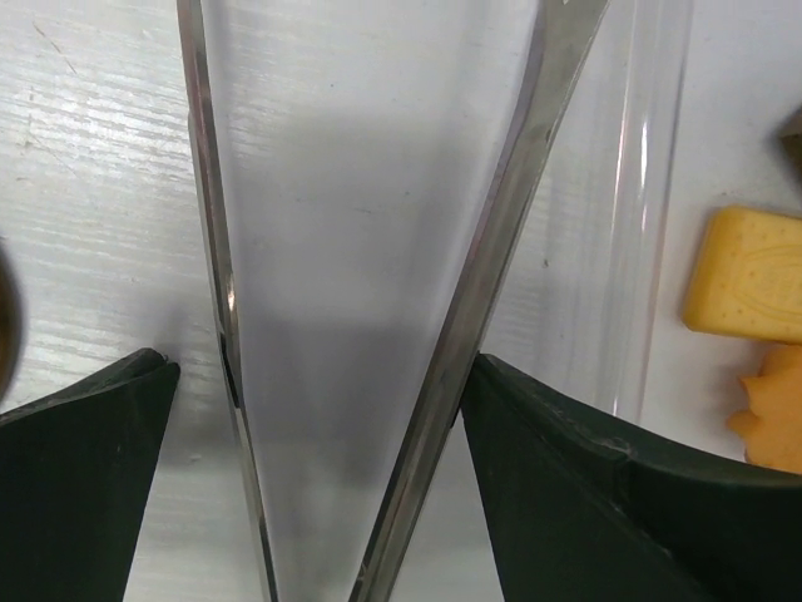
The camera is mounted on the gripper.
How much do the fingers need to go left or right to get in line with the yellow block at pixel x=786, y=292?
Right: 13.3cm.
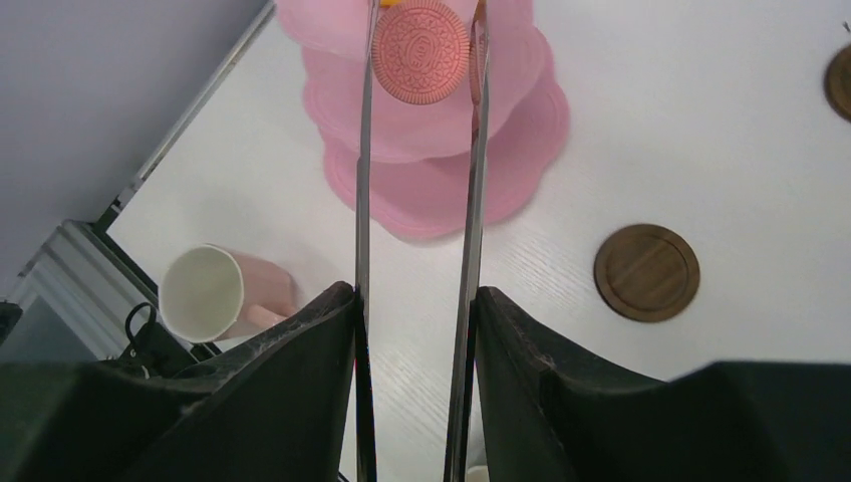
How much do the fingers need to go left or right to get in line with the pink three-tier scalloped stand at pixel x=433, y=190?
Right: 1.3cm.
